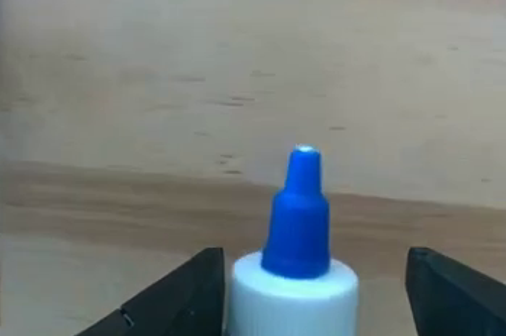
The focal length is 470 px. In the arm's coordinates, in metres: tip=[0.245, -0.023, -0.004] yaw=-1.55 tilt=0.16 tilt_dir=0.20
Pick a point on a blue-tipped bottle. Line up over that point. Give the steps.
Blue-tipped bottle: at (296, 261)
Where the gripper would land: (327, 274)
Offset right in the picture ≈ -0.007 m
Offset up in the picture ≈ 0.008 m
Picture right, in the arm's axes = (cos(yaw), sin(yaw)) = (cos(-1.55), sin(-1.55)) = (0.021, -1.000)
Picture up, in the arm's axes = (-sin(yaw), cos(yaw)) = (1.000, 0.021)
Move = offset right × picture right + offset up × picture up = -0.007 × (0.021, -1.000) + 0.008 × (1.000, 0.021) = (0.008, 0.007) m
Target = tip + move = (0.245, -0.023) + (0.008, 0.007) = (0.253, -0.016) m
Distance to move = √(0.008² + 0.007²) = 0.011 m
Lined up before the move (within 0.02 m)? 0.011 < 0.02, so yes
